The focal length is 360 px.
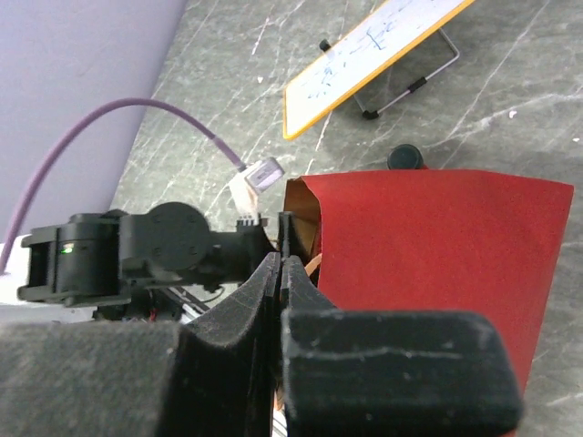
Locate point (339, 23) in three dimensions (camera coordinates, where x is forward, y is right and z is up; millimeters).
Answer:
(614, 71, 333)

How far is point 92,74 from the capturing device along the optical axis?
2.540 ft

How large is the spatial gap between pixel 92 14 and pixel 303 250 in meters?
0.73

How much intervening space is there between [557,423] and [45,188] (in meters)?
0.97

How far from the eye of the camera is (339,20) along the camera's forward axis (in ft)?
2.02

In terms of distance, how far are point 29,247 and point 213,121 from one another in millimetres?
477

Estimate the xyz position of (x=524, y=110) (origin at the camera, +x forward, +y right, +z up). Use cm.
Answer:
(44.6, 28.5, 13.3)

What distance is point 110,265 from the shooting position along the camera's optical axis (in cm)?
32.8

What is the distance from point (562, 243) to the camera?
0.40 meters

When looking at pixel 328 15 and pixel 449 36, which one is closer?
pixel 449 36

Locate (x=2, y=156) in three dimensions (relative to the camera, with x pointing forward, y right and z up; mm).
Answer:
(699, -585, 118)

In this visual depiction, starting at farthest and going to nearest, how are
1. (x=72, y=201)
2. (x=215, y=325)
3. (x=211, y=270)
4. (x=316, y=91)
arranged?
(x=72, y=201) → (x=316, y=91) → (x=211, y=270) → (x=215, y=325)

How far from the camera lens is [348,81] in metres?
0.44

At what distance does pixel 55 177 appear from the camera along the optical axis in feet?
2.57

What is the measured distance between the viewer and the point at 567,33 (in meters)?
0.44

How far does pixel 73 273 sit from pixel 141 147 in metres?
0.61

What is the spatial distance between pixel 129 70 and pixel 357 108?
58.3 cm

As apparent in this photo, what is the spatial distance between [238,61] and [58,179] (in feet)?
1.57

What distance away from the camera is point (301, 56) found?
25.38 inches

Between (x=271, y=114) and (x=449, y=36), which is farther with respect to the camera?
(x=271, y=114)

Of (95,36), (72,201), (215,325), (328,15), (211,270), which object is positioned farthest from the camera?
(72,201)

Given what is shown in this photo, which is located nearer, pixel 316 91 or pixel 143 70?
pixel 316 91

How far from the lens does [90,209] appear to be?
2.855 feet
